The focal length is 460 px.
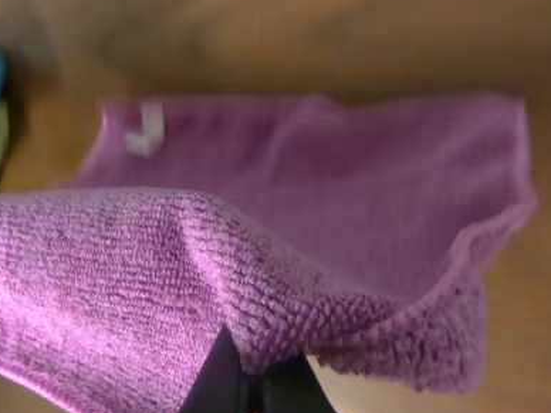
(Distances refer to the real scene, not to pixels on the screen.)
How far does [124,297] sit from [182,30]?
270mm

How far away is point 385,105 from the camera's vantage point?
10.89 inches

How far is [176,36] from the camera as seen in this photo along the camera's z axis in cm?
34.6

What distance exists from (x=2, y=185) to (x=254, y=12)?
27.2 centimetres

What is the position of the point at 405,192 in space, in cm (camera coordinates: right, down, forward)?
(6.8, -0.8, 24.8)

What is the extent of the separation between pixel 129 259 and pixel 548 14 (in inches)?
9.93

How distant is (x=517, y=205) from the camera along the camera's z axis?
23.5 cm

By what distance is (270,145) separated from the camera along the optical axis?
294 millimetres

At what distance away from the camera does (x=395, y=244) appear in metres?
0.24

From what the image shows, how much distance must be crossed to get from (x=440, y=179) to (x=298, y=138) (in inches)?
3.44

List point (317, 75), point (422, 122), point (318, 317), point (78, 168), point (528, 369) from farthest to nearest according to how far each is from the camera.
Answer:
point (78, 168), point (317, 75), point (422, 122), point (528, 369), point (318, 317)

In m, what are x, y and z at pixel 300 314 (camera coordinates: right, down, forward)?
(0.004, 0.019, 0.083)

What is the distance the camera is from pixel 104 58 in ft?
1.22

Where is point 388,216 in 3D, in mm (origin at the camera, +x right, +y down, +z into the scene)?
(59, 5, 247)

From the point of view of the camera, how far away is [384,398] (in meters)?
0.26

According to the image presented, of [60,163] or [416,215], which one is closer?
[416,215]

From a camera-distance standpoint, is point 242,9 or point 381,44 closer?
point 381,44

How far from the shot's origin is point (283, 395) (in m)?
0.07

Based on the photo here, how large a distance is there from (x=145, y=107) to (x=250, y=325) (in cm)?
29.2

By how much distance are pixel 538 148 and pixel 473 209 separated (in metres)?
0.05

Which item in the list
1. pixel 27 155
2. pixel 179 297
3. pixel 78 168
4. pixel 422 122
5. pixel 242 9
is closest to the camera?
pixel 179 297

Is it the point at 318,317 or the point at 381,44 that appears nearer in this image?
the point at 318,317

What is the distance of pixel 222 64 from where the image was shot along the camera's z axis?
0.33 metres
